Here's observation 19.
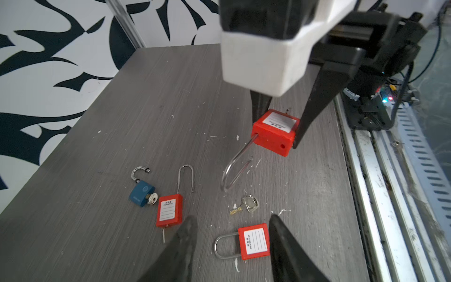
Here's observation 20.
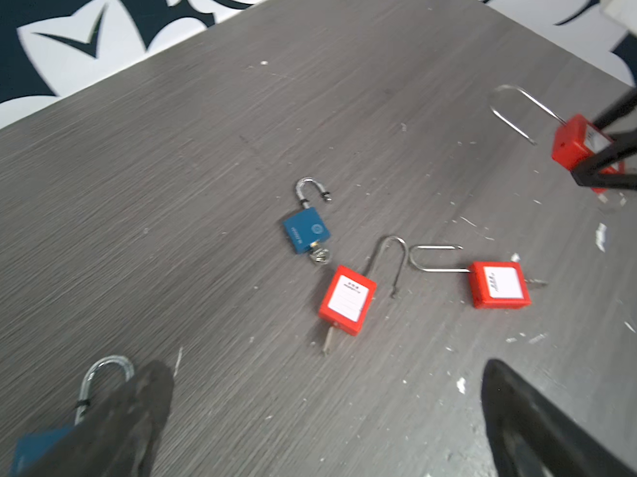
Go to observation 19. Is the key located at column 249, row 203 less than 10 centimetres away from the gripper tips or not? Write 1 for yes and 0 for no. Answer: 0
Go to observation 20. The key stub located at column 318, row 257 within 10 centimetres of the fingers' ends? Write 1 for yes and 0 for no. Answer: 0
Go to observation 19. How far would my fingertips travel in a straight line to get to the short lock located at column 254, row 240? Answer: 17.4 centimetres
